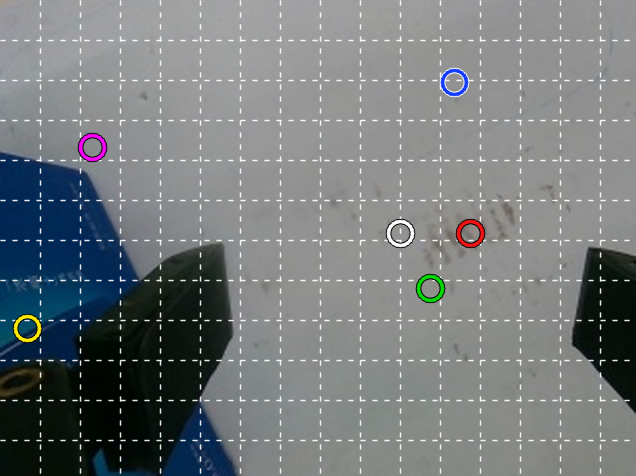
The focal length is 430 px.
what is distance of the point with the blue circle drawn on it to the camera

The camera is 29.7 cm from the point with the blue circle drawn on it.

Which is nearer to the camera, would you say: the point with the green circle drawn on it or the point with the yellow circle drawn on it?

The point with the yellow circle drawn on it is nearer the lens.

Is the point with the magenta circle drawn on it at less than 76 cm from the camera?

yes

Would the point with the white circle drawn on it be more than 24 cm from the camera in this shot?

yes

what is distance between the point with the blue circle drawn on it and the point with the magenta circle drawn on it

~25.7 cm

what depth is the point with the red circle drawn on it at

The point with the red circle drawn on it sits about 30.1 cm away.

